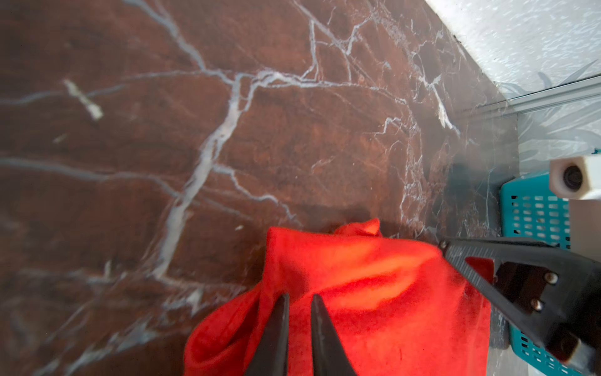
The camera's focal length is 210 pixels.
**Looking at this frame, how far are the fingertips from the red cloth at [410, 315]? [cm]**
9.6 centimeters.

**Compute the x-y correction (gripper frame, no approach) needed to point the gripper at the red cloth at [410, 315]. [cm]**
7.7 centimeters to the right; 5.0 centimeters down.

